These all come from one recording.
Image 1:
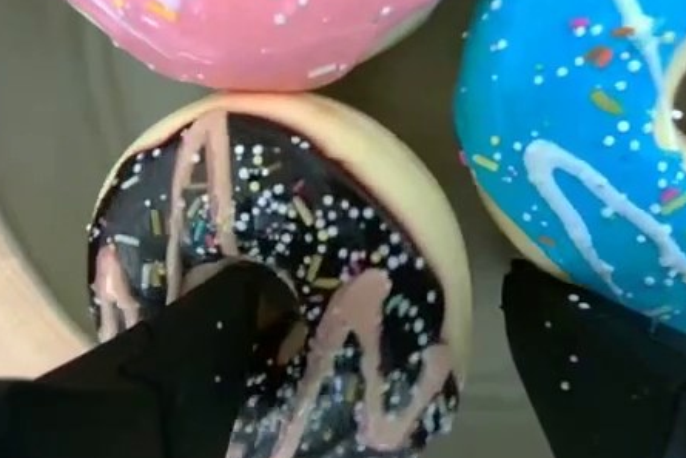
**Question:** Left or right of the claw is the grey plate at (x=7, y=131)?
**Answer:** Left

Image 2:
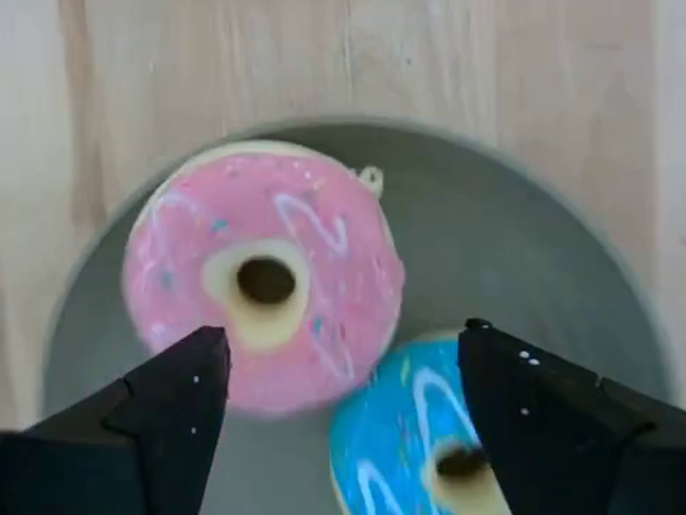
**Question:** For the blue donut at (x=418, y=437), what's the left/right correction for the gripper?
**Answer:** Right 2.3 cm

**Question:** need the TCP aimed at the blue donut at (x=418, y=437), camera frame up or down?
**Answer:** Down

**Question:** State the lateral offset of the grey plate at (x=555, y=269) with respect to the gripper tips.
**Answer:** Right 7.2 cm

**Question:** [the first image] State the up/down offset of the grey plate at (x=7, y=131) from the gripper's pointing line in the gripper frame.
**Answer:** Up 2.5 cm

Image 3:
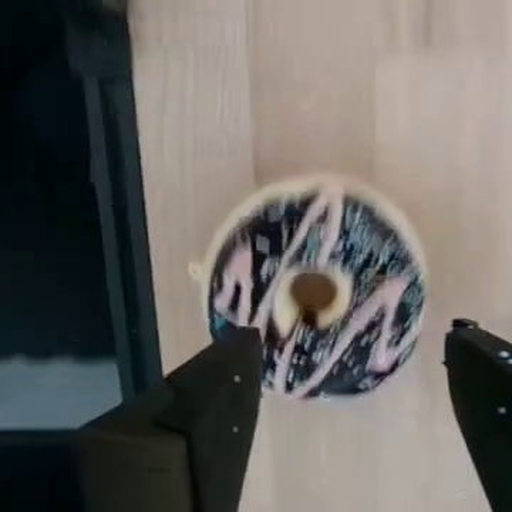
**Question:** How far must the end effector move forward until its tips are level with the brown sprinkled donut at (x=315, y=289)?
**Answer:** Around 4.4 cm

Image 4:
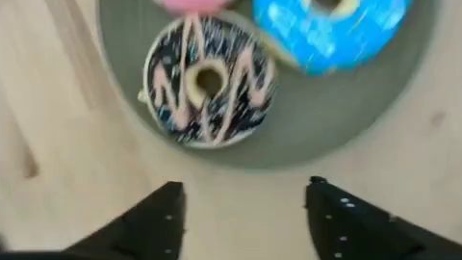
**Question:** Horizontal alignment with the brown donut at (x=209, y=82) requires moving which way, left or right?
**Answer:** Left

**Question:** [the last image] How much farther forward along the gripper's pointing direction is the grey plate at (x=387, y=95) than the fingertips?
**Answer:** Around 8.1 cm

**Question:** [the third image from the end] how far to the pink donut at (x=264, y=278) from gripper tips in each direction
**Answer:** Left 2.0 cm; up 0.4 cm; forward 2.6 cm

